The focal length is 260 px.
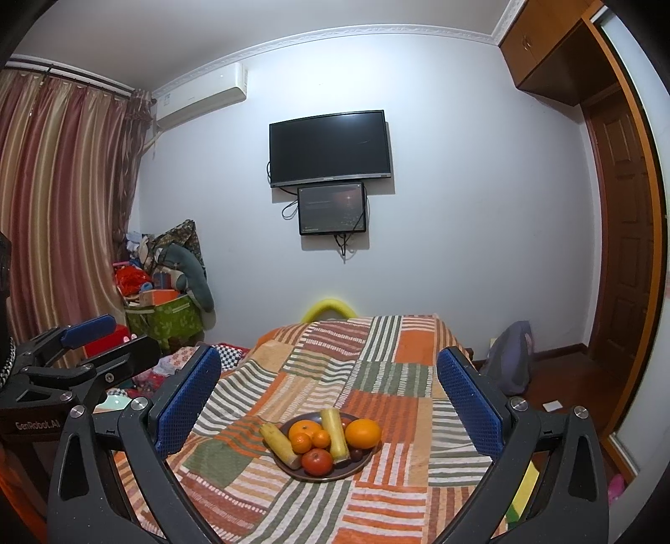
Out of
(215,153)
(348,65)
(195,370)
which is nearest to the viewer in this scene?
(195,370)

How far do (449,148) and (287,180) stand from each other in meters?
1.021

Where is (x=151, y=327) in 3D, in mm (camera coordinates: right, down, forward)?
(-1147, 328, 1387)

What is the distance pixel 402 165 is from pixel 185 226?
1519mm

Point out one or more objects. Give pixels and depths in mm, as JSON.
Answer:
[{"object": "bed", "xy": [385, 360], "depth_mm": 707}, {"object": "red tomato-like fruit", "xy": [317, 461], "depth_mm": 337}, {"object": "big orange", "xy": [362, 433], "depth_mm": 385}, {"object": "dark plate", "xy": [360, 463], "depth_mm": 353}]

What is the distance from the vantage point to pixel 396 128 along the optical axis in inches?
53.87

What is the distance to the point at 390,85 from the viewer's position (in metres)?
1.311

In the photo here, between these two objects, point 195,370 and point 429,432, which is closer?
point 195,370

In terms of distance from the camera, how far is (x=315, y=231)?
1.490 metres

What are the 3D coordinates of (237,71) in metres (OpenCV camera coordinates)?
(-0.644, -1.465, 1.326)

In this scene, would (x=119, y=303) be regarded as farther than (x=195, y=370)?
Yes

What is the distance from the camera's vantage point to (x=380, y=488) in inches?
11.83

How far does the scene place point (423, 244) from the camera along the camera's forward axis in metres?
1.468

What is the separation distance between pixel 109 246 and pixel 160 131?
1.089 m

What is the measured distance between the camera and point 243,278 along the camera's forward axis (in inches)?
67.66

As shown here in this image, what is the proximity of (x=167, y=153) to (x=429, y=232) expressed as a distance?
209.4cm

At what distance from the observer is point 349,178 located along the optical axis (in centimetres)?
140.9

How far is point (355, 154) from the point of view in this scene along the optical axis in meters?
1.379
